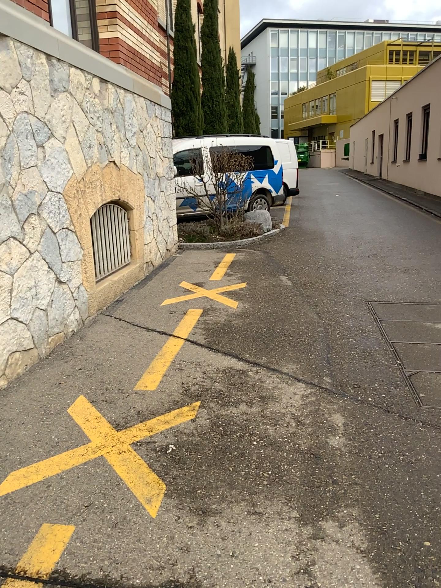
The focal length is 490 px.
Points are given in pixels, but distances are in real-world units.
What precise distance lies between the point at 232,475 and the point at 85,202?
297 cm

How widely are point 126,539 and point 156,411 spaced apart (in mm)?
1013

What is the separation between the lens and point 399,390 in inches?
126

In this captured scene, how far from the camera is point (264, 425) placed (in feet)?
9.12

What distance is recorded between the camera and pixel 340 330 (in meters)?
4.25

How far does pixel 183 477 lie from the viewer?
7.68 ft

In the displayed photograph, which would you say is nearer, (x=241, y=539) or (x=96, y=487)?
(x=241, y=539)

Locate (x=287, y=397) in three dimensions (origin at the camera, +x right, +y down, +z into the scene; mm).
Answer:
(429, 697, 3104)

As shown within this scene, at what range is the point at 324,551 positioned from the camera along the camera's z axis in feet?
6.24

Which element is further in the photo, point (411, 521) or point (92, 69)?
point (92, 69)

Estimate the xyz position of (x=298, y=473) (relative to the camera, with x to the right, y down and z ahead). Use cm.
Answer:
(38, 90, 236)

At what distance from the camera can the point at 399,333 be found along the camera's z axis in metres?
4.18

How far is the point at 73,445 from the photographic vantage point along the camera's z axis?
8.48 ft

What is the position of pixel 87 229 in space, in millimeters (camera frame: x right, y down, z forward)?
(-1212, -530, 4480)

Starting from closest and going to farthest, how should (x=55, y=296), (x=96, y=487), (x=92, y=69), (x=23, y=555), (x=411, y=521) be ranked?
(x=23, y=555), (x=411, y=521), (x=96, y=487), (x=55, y=296), (x=92, y=69)

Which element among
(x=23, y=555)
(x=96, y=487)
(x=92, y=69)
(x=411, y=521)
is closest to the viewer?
(x=23, y=555)

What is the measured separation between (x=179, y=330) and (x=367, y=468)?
88.3 inches

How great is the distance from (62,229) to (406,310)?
326 centimetres

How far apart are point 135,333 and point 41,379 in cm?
102

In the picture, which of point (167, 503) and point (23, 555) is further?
point (167, 503)

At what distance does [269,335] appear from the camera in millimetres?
4188

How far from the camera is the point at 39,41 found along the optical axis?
11.8 feet

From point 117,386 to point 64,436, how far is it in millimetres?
642
